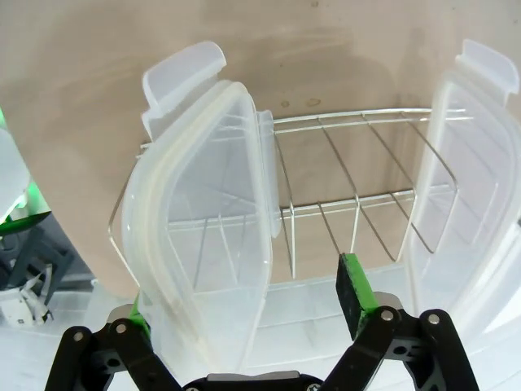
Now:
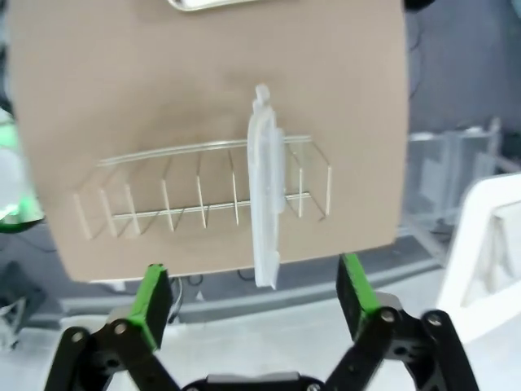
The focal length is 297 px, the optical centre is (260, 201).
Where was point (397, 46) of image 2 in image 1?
out of view
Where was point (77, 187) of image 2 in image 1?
[103, 187]
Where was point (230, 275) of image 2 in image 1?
hidden
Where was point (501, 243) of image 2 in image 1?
out of view
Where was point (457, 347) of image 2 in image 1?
on the gripper
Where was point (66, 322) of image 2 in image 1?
[98, 283]
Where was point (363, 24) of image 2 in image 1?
out of view
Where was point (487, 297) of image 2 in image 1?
out of view
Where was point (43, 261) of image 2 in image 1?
hidden
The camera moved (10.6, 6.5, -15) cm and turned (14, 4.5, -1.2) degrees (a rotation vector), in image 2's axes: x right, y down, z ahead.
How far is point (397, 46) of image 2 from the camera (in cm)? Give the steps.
Match in image 1: out of view, so can't triangulate
Depth ~ 36.0 cm
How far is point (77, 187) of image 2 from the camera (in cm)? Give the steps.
Match in image 1: (103, 187)
Lens distortion: too large to triangulate
Depth ~ 39.1 cm
